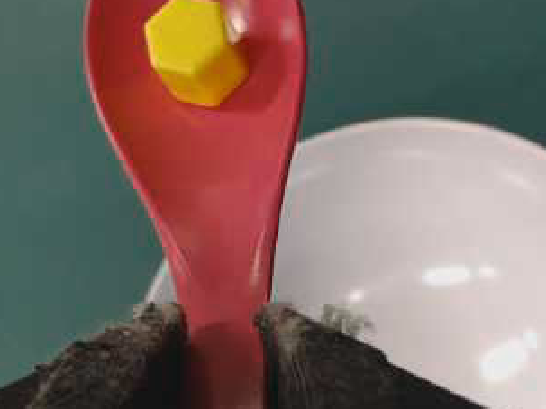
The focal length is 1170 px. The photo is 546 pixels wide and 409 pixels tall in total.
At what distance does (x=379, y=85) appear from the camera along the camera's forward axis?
0.478 metres

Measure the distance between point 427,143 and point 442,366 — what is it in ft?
0.248

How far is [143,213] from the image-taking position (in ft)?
1.547

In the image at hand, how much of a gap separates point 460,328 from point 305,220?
6.5 centimetres

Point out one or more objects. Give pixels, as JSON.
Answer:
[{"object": "yellow hexagonal prism block", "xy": [195, 47]}, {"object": "spoon", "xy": [206, 150]}]

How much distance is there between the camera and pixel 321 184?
397mm

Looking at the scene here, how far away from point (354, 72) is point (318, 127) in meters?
0.029

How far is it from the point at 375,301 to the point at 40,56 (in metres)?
0.213

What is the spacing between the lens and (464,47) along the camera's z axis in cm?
47.7

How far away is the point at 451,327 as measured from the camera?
0.402 m

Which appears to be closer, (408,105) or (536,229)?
(536,229)

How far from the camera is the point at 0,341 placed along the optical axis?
17.98 inches

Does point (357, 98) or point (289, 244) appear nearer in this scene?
point (289, 244)

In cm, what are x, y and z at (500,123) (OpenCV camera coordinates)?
(8.7, -3.1, 45.4)

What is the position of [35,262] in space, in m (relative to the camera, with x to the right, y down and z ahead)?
(-0.096, 0.023, 0.472)

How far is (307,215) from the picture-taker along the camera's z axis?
1.310ft

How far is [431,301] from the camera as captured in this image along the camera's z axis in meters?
0.407
